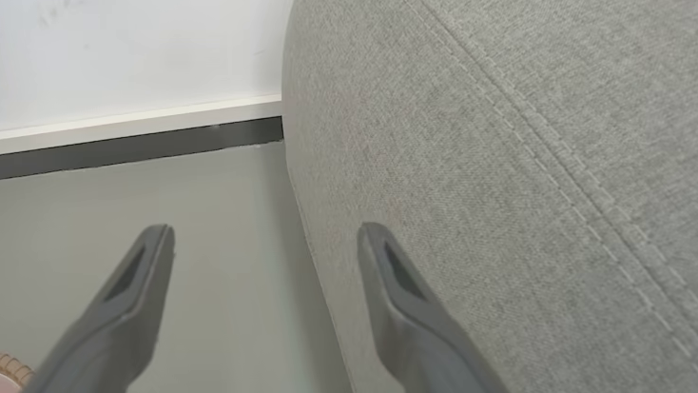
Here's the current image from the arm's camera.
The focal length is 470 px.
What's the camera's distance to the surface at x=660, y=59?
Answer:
Roughly 14.9 centimeters
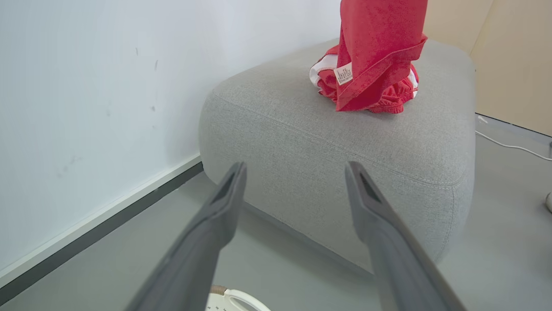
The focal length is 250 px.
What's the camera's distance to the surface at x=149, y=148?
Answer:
Roughly 60.7 centimeters
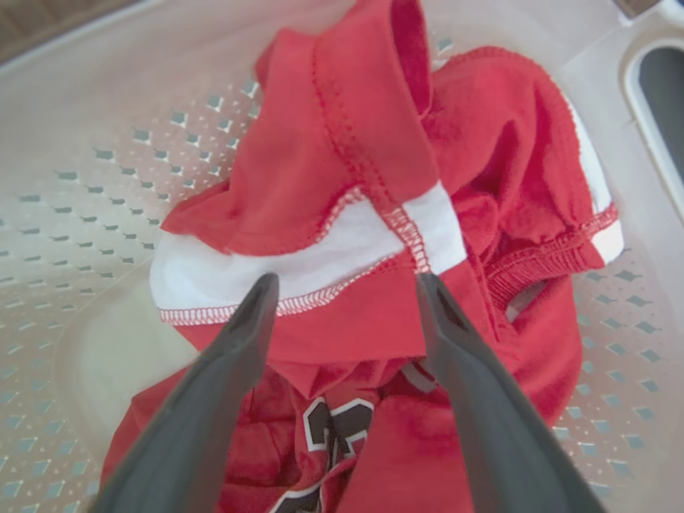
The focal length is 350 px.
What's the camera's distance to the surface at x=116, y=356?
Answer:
Roughly 18.8 centimeters
